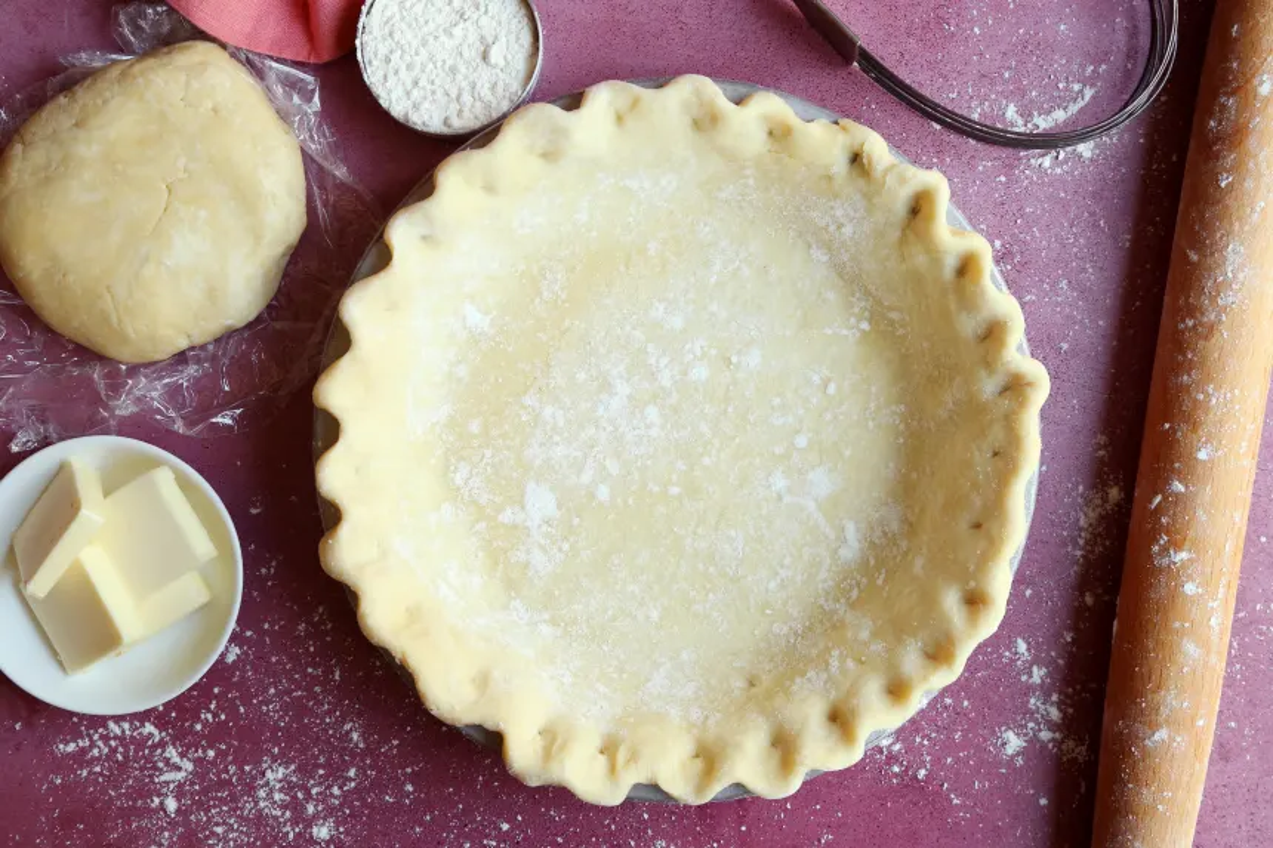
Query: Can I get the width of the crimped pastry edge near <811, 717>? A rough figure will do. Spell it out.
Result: Twenty-three centimetres.
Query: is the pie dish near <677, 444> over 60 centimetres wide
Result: No.
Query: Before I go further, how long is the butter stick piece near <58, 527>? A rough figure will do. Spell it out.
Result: Five centimetres.
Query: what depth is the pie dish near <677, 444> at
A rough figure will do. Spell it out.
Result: Forty-three centimetres.
